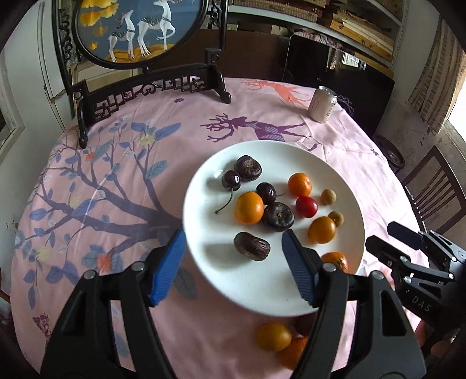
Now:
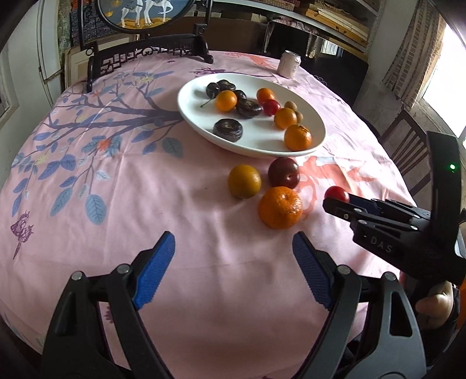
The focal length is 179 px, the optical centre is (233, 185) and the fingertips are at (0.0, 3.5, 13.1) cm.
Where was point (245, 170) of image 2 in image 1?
[274, 329]
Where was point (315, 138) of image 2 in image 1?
[352, 262]
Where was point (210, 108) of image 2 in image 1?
[227, 216]
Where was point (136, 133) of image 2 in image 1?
[138, 255]
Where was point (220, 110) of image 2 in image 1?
[242, 222]
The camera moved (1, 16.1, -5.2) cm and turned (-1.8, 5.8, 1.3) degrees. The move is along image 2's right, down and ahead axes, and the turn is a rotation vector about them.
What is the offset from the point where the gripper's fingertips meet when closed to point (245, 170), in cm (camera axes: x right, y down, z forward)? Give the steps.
Same point in image 1: (274, 329)
Lens distortion: too large to triangulate
Depth: about 18.9 cm
Right of the camera = (x - centre x) * depth / focal length = (245 - 233) * 18.9 / 179 = 1.3 cm
Down from the camera = (y - centre y) * depth / focal length = (170 - 185) * 18.9 / 179 = -1.6 cm
Offset = (right, down, depth) - fingertips = (1.3, -1.6, 18.9) - (0.0, 3.5, 13.1) = (1.3, -5.1, 5.8) cm
If I closed now, would that point be between the fingertips? no
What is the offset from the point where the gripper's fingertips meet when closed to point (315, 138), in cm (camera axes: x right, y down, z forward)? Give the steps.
Same point in image 1: (352, 262)
Lens distortion: too large to triangulate
Depth: about 26.2 cm
Right of the camera: about 13.4 cm
Down from the camera: about -7.6 cm
Offset = (right, down, depth) - fingertips = (13.4, -7.6, 26.2) - (0.0, 3.5, 13.1) = (13.4, -11.1, 13.1) cm
If I closed now, would that point be between the fingertips? no
